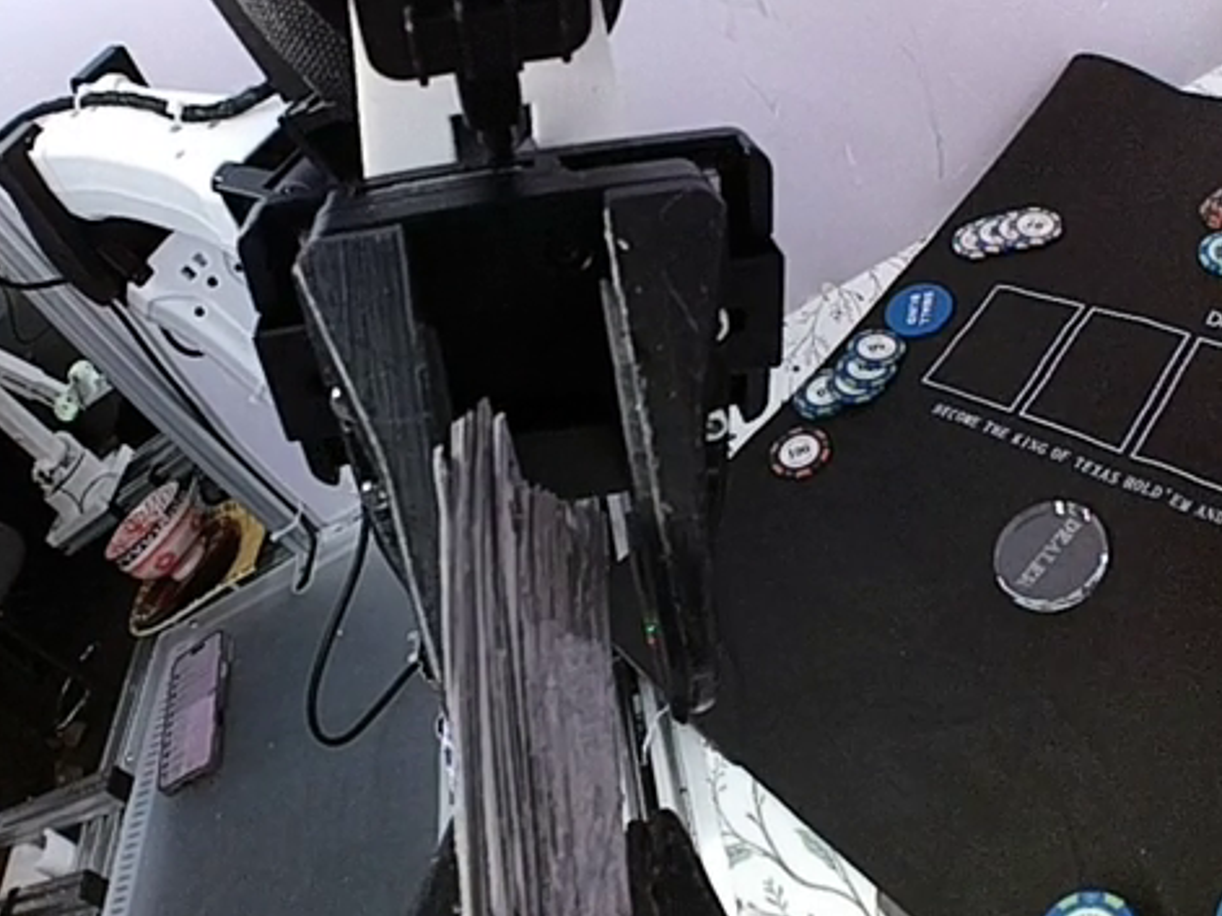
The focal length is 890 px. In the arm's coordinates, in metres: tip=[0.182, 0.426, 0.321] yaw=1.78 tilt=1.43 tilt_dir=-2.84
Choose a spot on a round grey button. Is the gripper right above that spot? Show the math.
Round grey button: at (1052, 561)
Going straight down, the gripper lands: below the picture
Offset right in the picture ≈ 0.106 m
Offset up in the picture ≈ 0.224 m
Picture right, in the arm's axes = (cos(yaw), sin(yaw)) = (cos(1.78), sin(1.78)) = (-0.208, 0.978)
Picture up, in the arm's axes = (-sin(yaw), cos(yaw)) = (-0.978, -0.208)
Move = offset right * picture right + offset up * picture up = 0.106 * (-0.208, 0.978) + 0.224 * (-0.978, -0.208) = (-0.241, 0.057) m
Goal = tip + move = (0.182, 0.426) + (-0.241, 0.057) = (-0.059, 0.483) m
Distance to move = sqrt((-0.241)^2 + 0.057^2) = 0.248 m
Lined up (within 0.02 m)? 0.248 >= 0.02, so no
